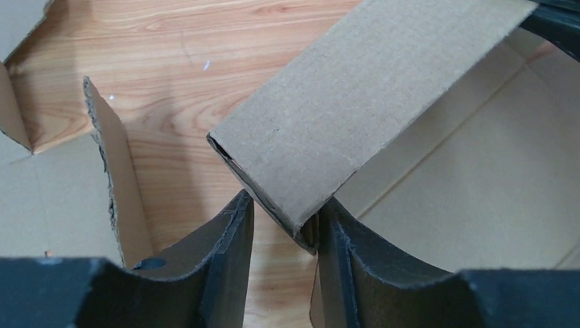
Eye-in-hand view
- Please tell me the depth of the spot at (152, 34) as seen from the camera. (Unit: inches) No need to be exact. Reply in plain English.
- The camera is separated from the spot at (152, 34) by 9 inches.
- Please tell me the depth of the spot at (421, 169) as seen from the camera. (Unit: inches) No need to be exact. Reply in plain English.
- The camera is separated from the spot at (421, 169) by 8 inches.
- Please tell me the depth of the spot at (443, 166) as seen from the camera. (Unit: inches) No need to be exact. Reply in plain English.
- The camera is separated from the spot at (443, 166) by 8 inches.
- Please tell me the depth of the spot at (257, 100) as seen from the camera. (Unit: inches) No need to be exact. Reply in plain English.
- The camera is separated from the spot at (257, 100) by 5 inches.
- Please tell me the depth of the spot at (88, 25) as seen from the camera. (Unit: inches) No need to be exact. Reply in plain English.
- The camera is separated from the spot at (88, 25) by 9 inches.
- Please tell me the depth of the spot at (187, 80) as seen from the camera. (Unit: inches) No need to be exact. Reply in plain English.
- The camera is separated from the spot at (187, 80) by 9 inches.
